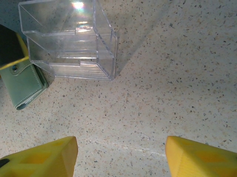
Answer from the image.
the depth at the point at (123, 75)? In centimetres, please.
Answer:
approximately 19.3 cm
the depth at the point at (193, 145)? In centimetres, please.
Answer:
approximately 7.4 cm
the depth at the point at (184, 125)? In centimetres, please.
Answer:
approximately 16.9 cm
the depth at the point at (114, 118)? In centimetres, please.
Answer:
approximately 20.0 cm
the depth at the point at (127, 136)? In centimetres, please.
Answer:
approximately 19.4 cm
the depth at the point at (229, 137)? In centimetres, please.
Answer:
approximately 15.5 cm
